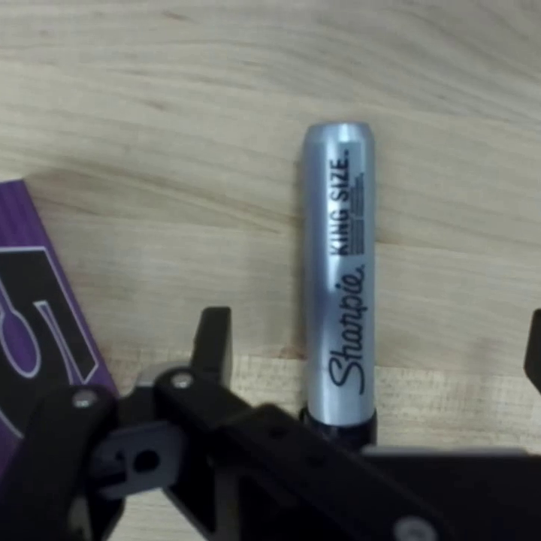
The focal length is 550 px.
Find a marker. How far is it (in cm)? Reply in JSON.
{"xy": [341, 263], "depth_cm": 16.1}
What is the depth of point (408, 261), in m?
0.181
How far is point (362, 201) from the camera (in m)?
0.158
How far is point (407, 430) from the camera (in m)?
0.194
